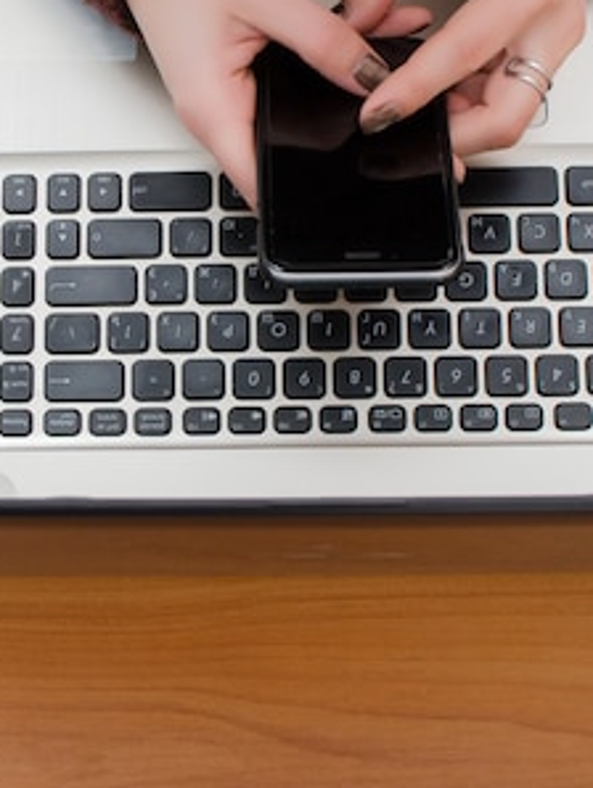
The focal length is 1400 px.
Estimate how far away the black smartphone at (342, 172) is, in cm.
57.6
